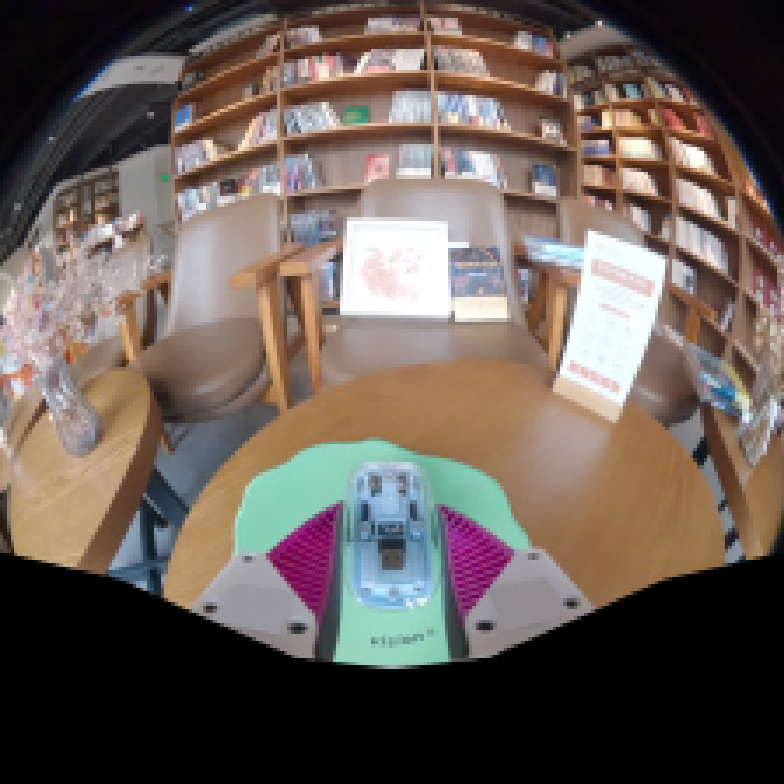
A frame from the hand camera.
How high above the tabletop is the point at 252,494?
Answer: 0.0 centimetres
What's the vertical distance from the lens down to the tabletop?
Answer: 23.4 centimetres
